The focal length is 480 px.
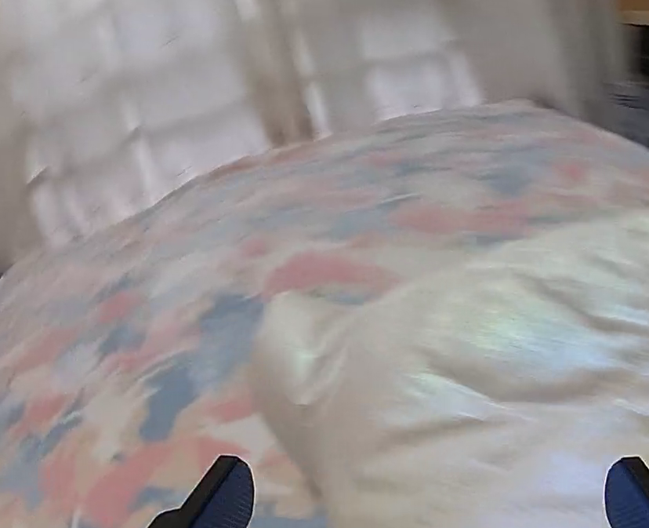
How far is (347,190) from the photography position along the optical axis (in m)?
0.830

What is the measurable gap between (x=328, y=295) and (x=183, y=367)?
189 millimetres

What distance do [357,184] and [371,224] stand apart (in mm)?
176

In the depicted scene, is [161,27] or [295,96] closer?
[161,27]

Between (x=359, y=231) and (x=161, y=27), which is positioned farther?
(x=161, y=27)

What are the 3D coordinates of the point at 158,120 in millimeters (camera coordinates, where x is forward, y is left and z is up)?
(1195, 448, 383)

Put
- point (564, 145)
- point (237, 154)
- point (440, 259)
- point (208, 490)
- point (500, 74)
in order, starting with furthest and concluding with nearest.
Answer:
1. point (237, 154)
2. point (500, 74)
3. point (564, 145)
4. point (440, 259)
5. point (208, 490)

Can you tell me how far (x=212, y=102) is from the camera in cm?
119.0

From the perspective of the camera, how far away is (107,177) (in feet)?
4.061

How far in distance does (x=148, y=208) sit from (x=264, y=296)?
0.719m

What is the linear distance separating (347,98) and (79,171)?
75.5 centimetres

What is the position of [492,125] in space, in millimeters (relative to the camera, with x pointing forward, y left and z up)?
(948, -339, 299)

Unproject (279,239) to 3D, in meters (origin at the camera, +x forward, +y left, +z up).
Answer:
(0.732, 0.069, 0.037)

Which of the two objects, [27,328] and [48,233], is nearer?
[27,328]

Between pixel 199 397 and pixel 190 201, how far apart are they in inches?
27.07

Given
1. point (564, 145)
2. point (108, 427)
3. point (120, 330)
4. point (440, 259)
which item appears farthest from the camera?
point (564, 145)

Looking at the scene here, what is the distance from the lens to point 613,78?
1.069 metres

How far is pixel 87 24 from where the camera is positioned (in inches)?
40.19

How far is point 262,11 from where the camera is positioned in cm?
108.4

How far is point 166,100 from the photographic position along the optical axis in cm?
116.9

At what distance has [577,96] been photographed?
1.038 metres

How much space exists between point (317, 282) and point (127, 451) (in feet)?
0.982

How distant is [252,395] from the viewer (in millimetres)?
461
